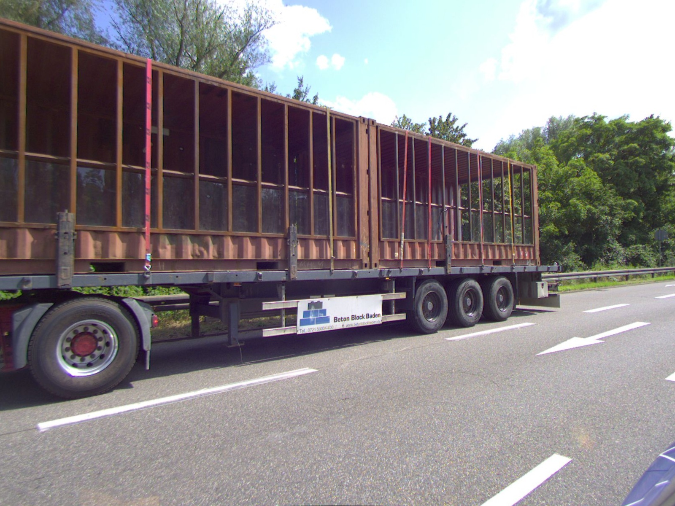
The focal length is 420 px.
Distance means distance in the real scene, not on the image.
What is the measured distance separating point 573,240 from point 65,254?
33359mm

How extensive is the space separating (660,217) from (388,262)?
4381cm

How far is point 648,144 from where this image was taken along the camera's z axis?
38.6 meters

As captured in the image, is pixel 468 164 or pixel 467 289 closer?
pixel 467 289

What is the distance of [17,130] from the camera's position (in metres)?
6.21

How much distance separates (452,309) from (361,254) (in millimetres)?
2851

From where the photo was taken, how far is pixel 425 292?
321 inches

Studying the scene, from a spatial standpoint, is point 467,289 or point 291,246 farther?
point 467,289

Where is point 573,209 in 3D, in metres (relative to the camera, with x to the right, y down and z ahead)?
(15.43, -2.73, 27.36)

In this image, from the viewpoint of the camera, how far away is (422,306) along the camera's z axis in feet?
26.5

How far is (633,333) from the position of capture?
7791 mm

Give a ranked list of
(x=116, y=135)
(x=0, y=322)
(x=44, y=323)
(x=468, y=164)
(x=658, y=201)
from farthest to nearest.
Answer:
(x=658, y=201)
(x=468, y=164)
(x=116, y=135)
(x=0, y=322)
(x=44, y=323)

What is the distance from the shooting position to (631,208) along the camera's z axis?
33.0 m

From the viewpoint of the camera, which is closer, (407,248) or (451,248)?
(407,248)

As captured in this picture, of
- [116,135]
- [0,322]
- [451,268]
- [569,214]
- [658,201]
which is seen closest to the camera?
[0,322]

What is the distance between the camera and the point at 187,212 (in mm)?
7773

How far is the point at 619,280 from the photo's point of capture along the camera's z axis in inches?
878

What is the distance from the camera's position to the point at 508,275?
1057cm

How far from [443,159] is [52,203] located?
8315mm

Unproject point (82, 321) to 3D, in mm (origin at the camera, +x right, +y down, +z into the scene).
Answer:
(-2776, 713, 4557)

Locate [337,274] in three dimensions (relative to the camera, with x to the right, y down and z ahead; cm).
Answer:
(1, 33, 680)

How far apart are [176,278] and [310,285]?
2502 millimetres

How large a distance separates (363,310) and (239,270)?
7.64ft
